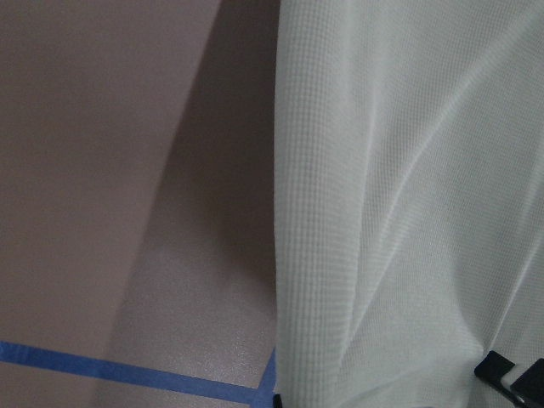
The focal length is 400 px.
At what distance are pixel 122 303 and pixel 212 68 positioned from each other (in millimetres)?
127

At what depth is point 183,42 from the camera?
191 millimetres

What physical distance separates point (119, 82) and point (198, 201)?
0.222 ft

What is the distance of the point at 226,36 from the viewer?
7.72 inches

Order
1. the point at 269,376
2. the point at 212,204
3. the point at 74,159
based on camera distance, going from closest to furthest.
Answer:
the point at 74,159 < the point at 212,204 < the point at 269,376

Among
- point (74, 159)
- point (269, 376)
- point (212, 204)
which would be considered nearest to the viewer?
point (74, 159)

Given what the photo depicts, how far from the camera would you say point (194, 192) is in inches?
8.02

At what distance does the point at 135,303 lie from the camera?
7.94 inches

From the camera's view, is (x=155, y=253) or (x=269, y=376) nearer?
(x=155, y=253)

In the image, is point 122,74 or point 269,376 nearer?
point 122,74

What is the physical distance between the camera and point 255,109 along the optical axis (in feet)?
0.67

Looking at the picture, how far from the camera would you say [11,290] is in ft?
0.60

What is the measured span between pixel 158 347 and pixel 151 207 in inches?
2.91

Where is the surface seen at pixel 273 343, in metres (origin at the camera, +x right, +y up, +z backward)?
(0.000, -0.079, -0.228)

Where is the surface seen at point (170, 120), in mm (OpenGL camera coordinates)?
(-50, 42, -194)

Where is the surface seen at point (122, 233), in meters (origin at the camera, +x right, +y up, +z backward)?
(-0.074, -0.013, -0.196)

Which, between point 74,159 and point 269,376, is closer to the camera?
point 74,159

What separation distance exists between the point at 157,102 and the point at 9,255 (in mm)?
98

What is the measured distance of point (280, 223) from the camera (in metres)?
0.14

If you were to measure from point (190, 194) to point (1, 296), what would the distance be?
0.10 m

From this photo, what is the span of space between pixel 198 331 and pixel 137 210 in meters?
0.07

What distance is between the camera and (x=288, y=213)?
13.3 centimetres

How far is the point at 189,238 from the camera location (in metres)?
0.21
